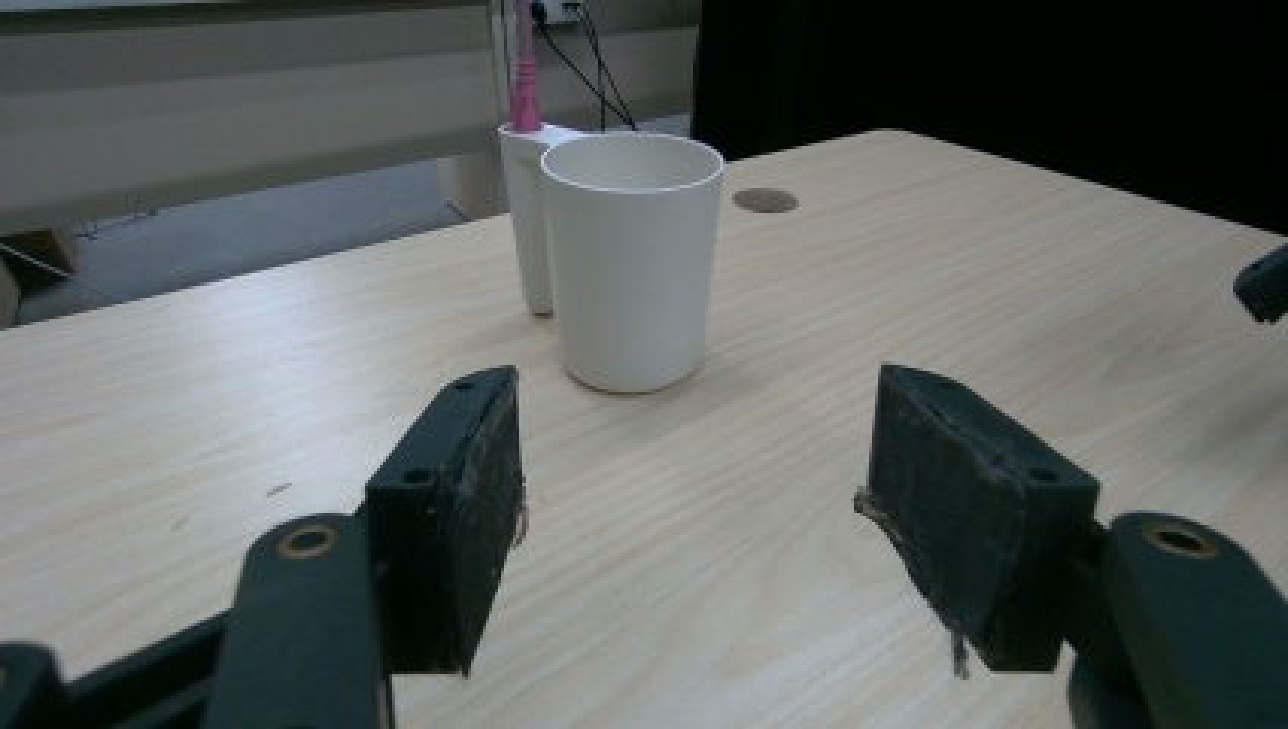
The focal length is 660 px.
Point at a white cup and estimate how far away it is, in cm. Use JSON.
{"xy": [633, 259], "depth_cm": 25.3}
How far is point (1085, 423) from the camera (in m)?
0.28
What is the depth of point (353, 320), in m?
0.35
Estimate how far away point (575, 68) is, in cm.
163.0
